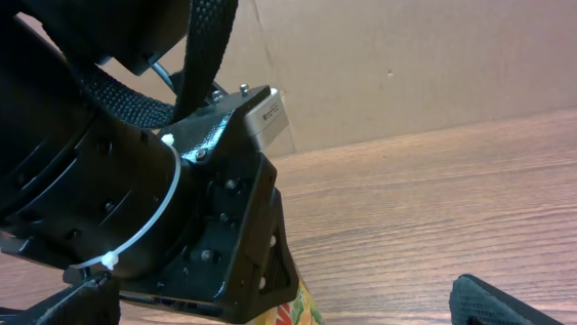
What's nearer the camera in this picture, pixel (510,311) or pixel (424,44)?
pixel (510,311)
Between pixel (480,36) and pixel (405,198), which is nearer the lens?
pixel (405,198)
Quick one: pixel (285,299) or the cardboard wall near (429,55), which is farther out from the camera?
the cardboard wall near (429,55)
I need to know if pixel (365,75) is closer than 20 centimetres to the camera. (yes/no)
no
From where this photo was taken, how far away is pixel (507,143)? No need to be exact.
about 48 centimetres
